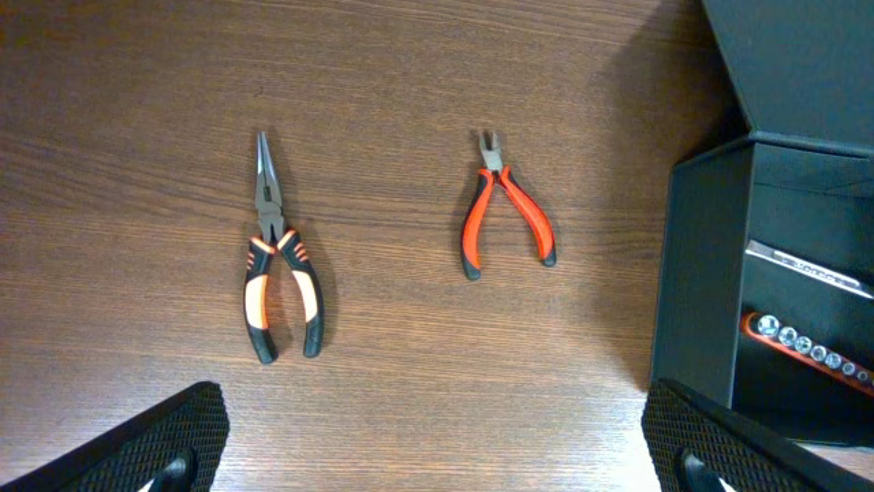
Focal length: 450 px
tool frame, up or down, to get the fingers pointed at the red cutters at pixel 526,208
down
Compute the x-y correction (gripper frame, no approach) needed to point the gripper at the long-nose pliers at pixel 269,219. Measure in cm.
11.9cm to the left; 4.9cm down
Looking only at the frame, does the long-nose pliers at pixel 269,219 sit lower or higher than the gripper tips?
higher
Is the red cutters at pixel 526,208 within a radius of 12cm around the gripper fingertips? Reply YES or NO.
NO
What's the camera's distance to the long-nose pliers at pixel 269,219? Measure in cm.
31.5cm
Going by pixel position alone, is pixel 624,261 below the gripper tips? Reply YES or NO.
NO
